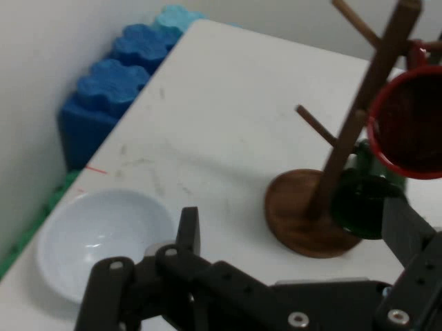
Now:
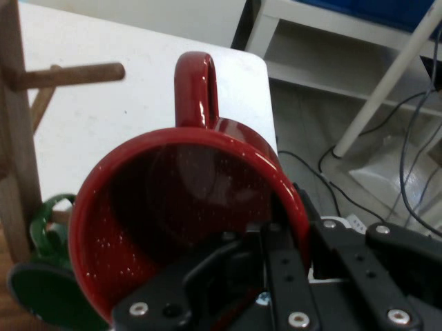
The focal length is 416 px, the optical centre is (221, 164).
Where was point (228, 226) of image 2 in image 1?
out of view
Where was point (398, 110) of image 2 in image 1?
out of view
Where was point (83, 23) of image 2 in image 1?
[316, 53]
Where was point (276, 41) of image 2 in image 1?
out of view
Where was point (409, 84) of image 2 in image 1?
out of view
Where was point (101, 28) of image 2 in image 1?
[329, 58]
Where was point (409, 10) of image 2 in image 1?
out of view
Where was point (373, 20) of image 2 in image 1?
out of view
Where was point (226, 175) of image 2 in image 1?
out of view
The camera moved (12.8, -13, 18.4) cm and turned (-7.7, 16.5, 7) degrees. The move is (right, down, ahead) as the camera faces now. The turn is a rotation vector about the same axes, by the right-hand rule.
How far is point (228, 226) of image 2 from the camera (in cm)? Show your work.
Same point in image 1: out of view, so can't triangulate
Depth by eye ≈ 22.5 cm
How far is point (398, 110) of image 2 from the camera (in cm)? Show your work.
Same point in image 1: out of view, so can't triangulate
Depth by eye ≈ 169.0 cm
